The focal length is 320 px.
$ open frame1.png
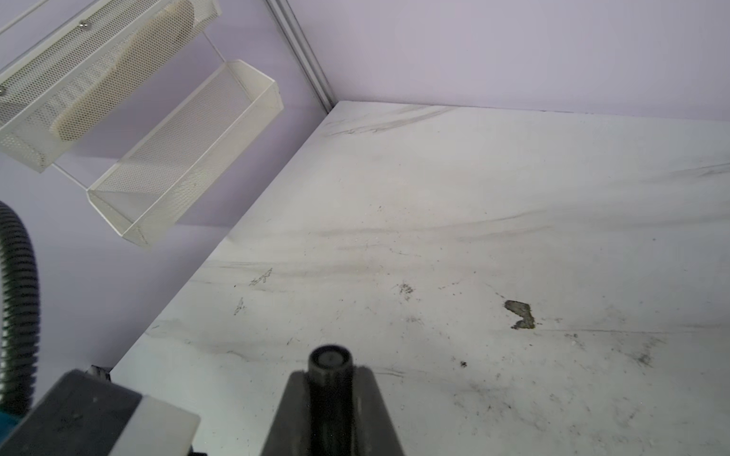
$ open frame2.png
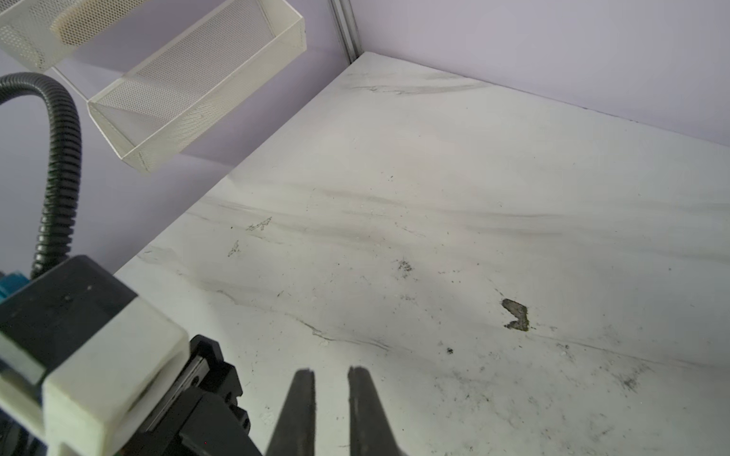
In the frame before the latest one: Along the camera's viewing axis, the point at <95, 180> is 479 mm out.
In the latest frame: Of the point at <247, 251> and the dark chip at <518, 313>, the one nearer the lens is the dark chip at <518, 313>.
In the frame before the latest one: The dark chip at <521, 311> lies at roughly 344 mm from the camera.
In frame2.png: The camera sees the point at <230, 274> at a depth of 473 mm.
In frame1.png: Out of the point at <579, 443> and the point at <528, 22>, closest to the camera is the point at <579, 443>.
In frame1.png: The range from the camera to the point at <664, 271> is 317 mm.
